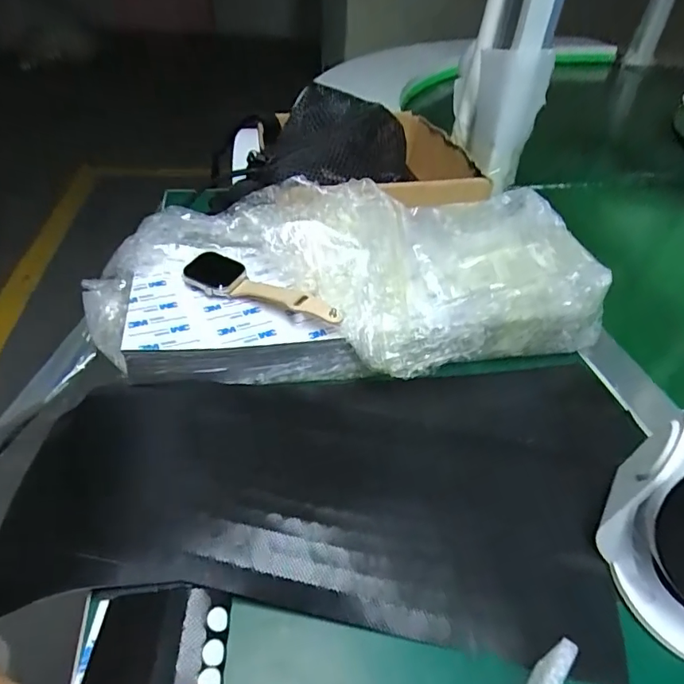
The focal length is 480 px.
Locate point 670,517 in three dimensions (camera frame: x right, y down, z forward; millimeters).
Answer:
(136, 73, 197)

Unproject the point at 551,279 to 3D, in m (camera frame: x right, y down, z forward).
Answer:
(0.151, -0.045, 0.342)

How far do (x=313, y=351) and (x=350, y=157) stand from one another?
0.829 ft

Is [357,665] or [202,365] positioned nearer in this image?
[357,665]

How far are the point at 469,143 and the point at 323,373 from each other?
0.36 meters

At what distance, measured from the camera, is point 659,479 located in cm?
20.2

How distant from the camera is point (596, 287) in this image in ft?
1.11

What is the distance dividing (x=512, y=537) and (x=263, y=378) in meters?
0.18

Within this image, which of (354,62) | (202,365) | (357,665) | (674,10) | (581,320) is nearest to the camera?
(357,665)

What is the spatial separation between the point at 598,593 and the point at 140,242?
1.255 ft

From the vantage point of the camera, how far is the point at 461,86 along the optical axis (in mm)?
540

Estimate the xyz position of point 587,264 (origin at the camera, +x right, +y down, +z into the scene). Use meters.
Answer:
(0.179, -0.057, 0.347)

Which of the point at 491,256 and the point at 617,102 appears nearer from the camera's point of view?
the point at 491,256

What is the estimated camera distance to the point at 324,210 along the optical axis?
379 millimetres

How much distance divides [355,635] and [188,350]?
191 mm

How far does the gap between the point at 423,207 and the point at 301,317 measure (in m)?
0.17

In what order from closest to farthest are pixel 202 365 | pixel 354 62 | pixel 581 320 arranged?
pixel 202 365
pixel 581 320
pixel 354 62

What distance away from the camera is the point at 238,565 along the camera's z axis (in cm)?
23.4

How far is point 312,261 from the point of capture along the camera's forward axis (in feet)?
1.18

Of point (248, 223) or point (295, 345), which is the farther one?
point (248, 223)

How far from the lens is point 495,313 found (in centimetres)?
33.5

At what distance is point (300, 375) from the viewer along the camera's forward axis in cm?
34.0

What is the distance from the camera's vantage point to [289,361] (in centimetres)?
33.2
